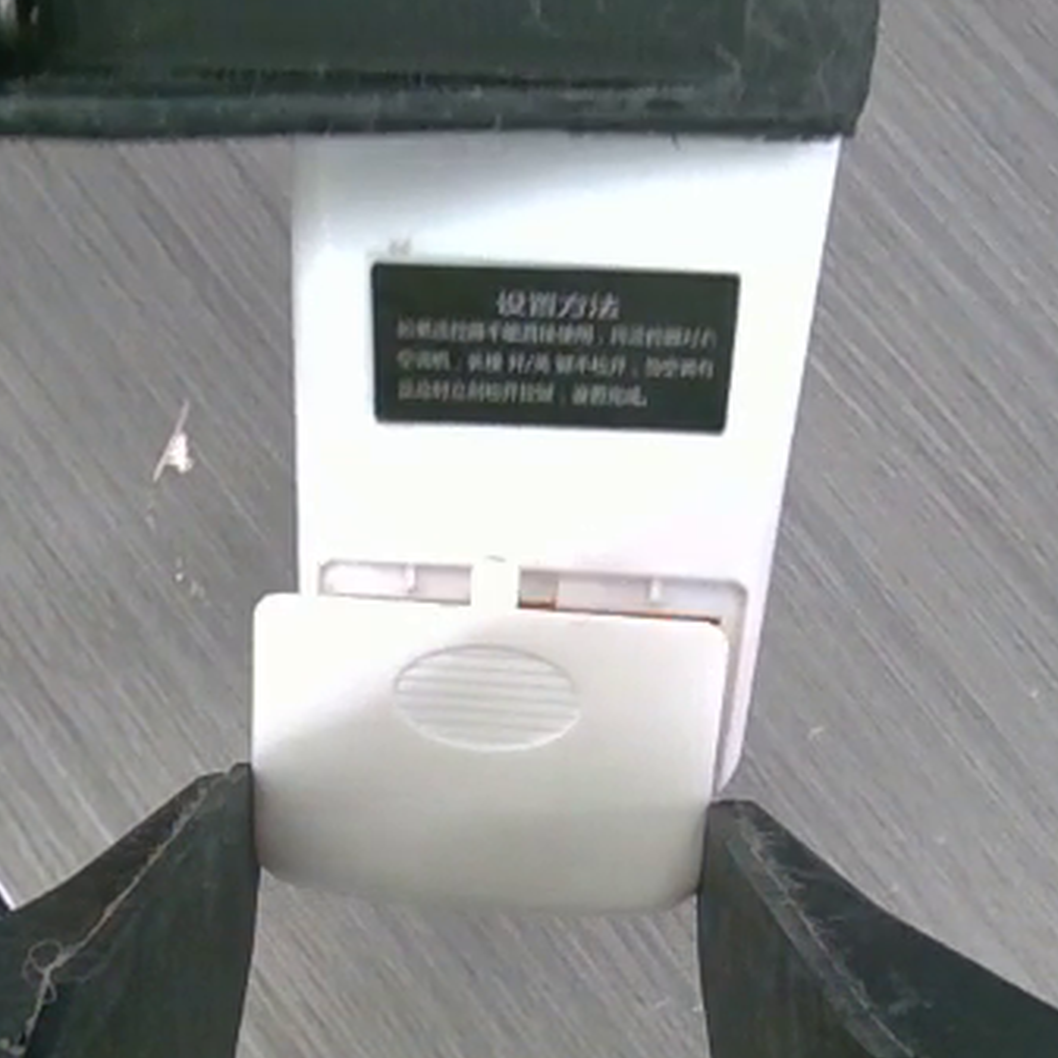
[request] Can you estimate how wide the black label actually is in cm? Digits only.
[reply] 1.5
[request] Estimate the small white plastic cover's real width, not how big it looks in the image. (Unit: cm) Digits only.
[reply] 5.0
[request] how long the black label in real life
(Unit: cm) Digits only.
[reply] 3.4
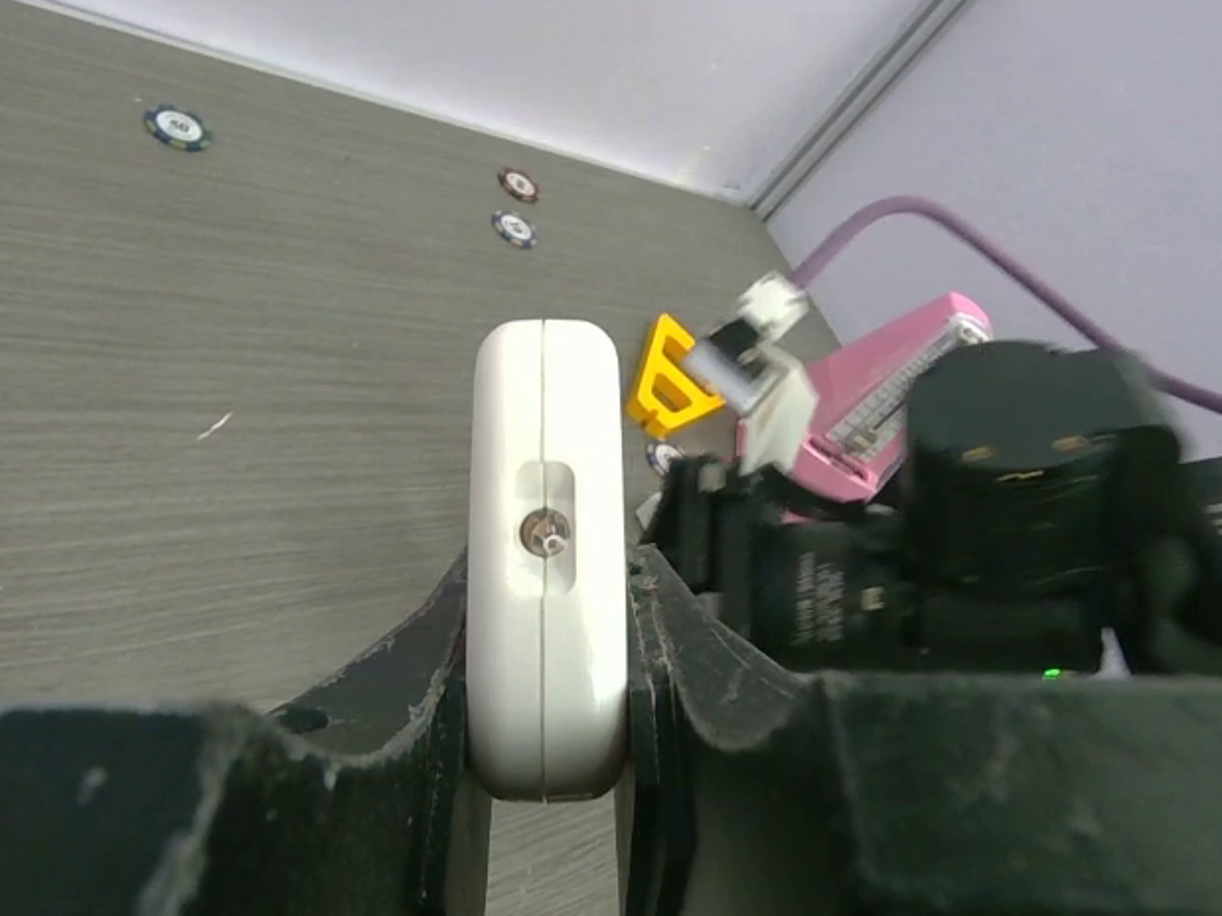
[request] Can you estimate how wide the white remote actually is in cm? Digits only.
[reply] 1.8
[request] how long the white remote in real life
(Unit: cm) Digits only.
[reply] 5.6
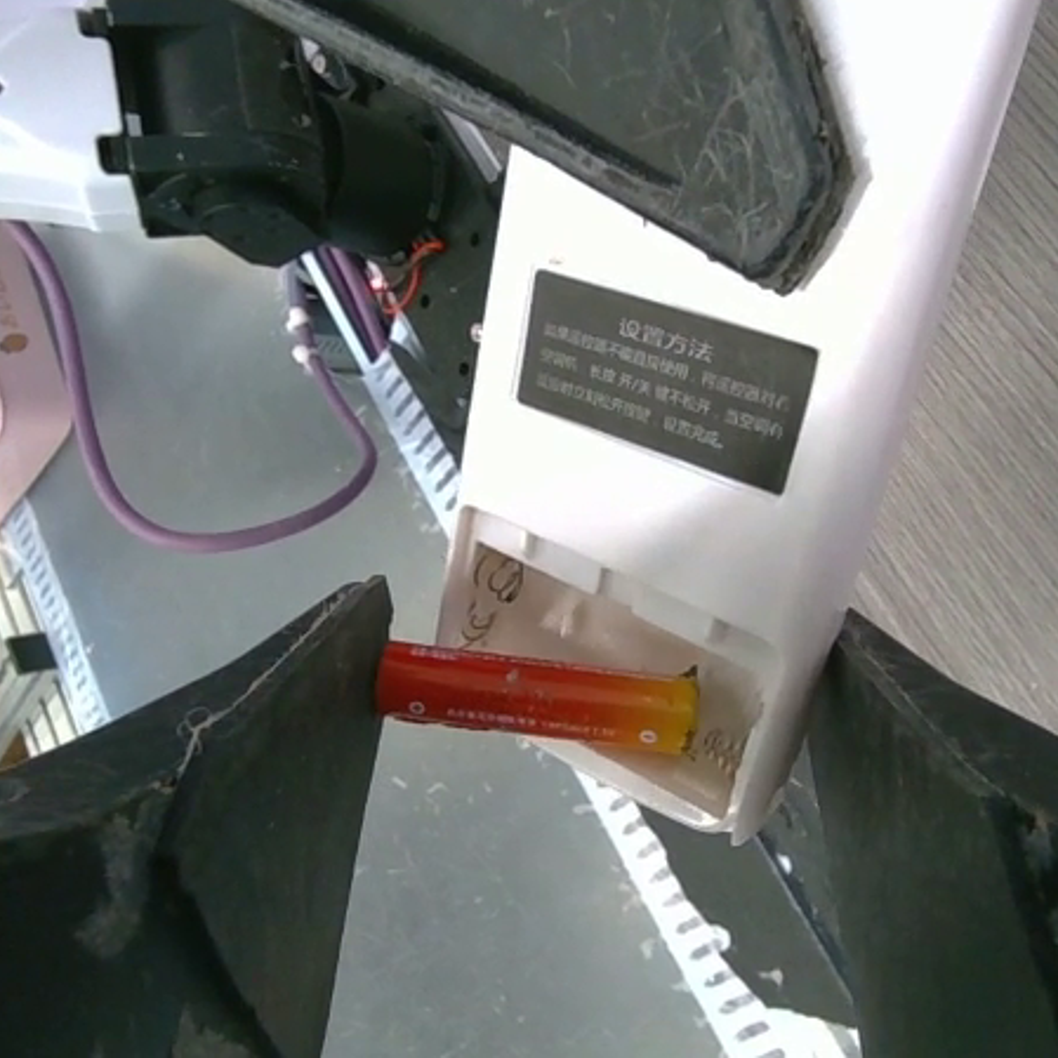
[request] how long the orange-red battery in real life
(Unit: cm) Digits only.
[reply] 4.3
